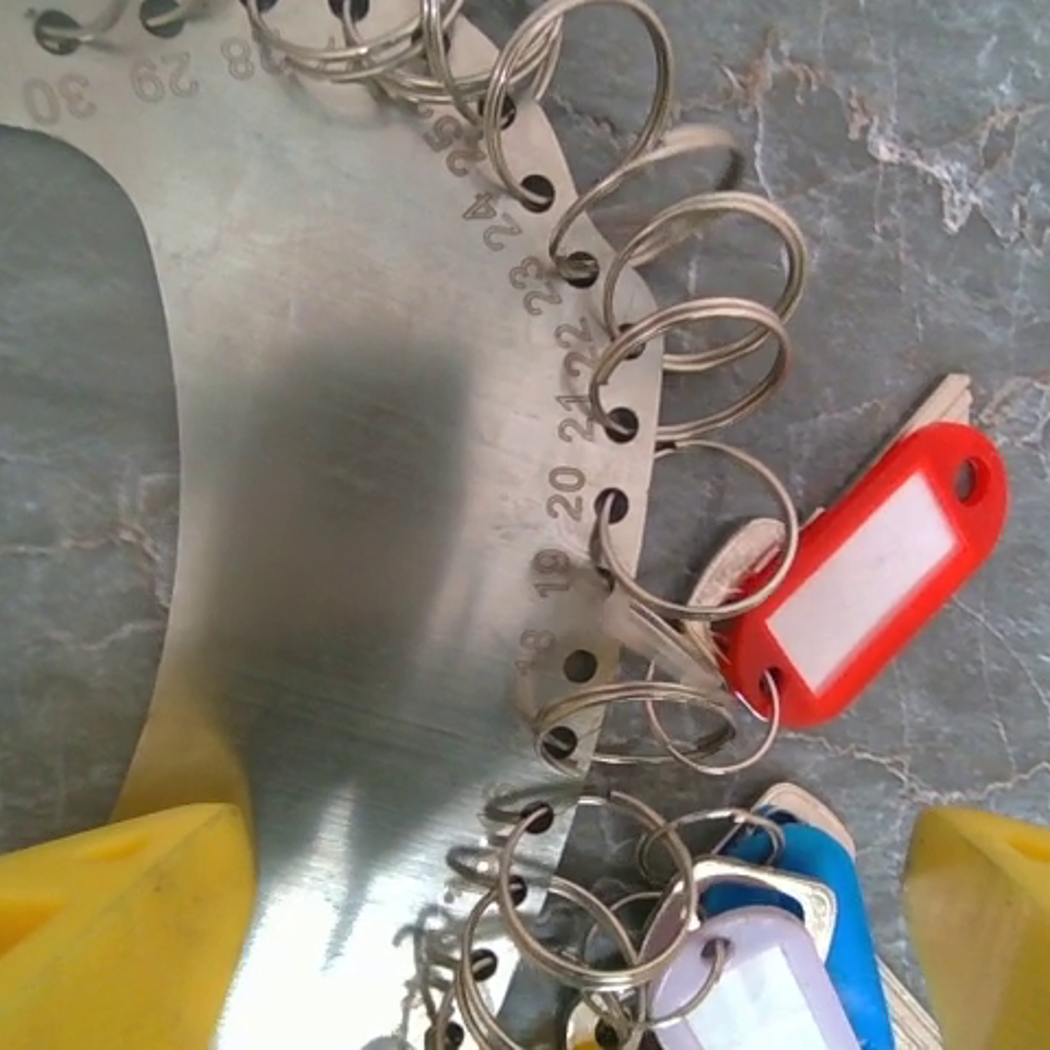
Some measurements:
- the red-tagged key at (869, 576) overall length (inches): 1.9
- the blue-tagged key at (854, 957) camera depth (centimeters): 11.1
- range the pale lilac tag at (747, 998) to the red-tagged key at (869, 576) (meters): 0.054
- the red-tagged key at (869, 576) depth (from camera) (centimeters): 11.1
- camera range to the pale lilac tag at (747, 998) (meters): 0.102
